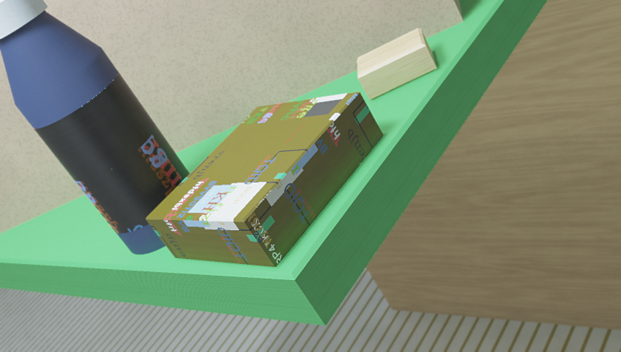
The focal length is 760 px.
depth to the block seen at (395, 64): 39 centimeters
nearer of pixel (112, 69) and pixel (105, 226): pixel (112, 69)
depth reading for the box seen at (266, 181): 32 centimeters
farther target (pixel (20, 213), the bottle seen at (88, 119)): pixel (20, 213)
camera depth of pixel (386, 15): 43 centimeters
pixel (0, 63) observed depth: 47 centimeters
